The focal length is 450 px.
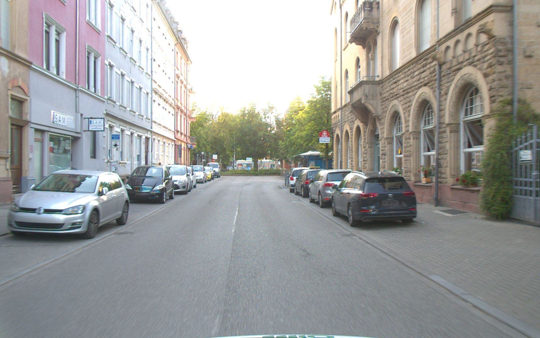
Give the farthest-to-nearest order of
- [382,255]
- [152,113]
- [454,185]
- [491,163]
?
[152,113] → [454,185] → [491,163] → [382,255]

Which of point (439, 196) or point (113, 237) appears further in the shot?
point (439, 196)

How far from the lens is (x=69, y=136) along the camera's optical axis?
842 inches

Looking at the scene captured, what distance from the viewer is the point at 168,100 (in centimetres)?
4904

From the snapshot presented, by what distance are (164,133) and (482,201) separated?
38354mm

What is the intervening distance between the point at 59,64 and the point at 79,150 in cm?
419

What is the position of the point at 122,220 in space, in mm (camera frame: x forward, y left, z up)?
(12815, 4285, -1453)

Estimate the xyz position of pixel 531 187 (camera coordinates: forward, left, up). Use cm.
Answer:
(1080, -613, -49)

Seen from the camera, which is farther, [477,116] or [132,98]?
[132,98]

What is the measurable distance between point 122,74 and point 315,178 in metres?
17.0

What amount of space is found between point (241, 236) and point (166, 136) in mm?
37502

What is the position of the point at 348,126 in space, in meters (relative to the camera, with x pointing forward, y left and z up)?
(29.74, -4.86, 2.48)

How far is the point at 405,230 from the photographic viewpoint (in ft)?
37.5

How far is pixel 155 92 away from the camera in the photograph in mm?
41237

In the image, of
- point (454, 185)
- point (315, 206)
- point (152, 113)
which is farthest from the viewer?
point (152, 113)

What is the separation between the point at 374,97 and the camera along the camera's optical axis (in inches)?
878

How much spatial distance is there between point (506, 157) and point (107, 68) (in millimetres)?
22975

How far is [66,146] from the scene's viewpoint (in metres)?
21.0

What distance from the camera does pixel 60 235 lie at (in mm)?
9675

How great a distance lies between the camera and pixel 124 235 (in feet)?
36.9

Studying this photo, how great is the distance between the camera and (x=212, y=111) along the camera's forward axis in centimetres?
7897

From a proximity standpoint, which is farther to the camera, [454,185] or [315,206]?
[315,206]

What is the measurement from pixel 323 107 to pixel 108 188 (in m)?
39.4
